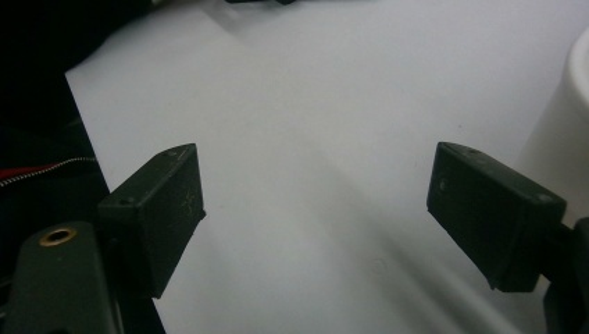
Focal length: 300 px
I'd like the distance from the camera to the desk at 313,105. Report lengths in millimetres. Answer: 200 mm
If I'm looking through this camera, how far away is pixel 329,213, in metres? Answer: 0.157 m
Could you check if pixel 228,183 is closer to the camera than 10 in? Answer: yes
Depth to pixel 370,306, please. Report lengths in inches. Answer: 5.1 in
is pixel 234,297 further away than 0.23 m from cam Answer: no
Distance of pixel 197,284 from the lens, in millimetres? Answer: 156 mm
